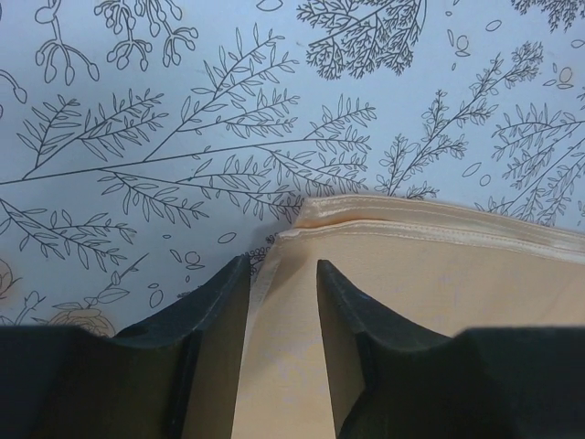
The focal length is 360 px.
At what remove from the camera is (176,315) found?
0.085m

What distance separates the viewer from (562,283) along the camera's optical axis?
226 millimetres

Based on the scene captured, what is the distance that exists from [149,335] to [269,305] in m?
0.101

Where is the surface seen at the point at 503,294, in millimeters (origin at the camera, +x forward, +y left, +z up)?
(213, -131, -43)

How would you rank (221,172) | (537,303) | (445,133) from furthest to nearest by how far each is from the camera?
1. (537,303)
2. (445,133)
3. (221,172)

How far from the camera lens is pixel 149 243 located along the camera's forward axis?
0.143 m

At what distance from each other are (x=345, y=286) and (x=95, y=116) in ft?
0.334

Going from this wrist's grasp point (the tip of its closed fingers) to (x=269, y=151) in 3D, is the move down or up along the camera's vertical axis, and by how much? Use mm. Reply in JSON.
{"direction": "up", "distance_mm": 47}

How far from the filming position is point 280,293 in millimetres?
168

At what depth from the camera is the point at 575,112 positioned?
18.2 cm

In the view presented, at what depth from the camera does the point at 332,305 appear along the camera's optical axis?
103 millimetres

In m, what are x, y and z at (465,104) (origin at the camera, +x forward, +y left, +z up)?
(0.163, -0.083, 0.054)

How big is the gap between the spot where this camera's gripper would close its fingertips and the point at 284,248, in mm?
12

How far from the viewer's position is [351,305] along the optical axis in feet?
0.303

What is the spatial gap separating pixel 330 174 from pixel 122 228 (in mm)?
87

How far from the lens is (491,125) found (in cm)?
17.0

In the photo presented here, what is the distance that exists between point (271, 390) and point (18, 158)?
5.98 inches

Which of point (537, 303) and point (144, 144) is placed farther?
point (537, 303)

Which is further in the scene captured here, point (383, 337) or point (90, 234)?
point (90, 234)

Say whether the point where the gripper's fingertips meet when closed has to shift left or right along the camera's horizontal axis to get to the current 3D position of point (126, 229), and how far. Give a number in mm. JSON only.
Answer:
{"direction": "left", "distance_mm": 60}

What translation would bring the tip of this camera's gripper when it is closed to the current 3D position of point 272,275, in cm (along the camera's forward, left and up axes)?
(1.4, 0.4, -0.6)

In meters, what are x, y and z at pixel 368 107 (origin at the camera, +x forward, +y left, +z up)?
(0.150, -0.035, 0.048)

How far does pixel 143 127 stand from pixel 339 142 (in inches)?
3.04

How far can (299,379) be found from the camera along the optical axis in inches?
7.43

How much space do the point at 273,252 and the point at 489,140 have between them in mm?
118

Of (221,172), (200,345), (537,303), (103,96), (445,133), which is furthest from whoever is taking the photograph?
(537,303)

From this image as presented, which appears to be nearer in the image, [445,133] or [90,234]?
[90,234]
